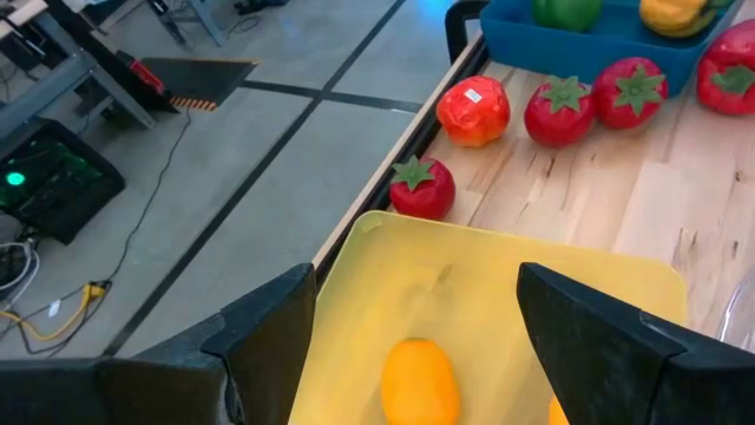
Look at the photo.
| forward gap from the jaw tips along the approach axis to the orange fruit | 5 inches |
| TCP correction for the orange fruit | 1 inch to the right / 6 inches down |
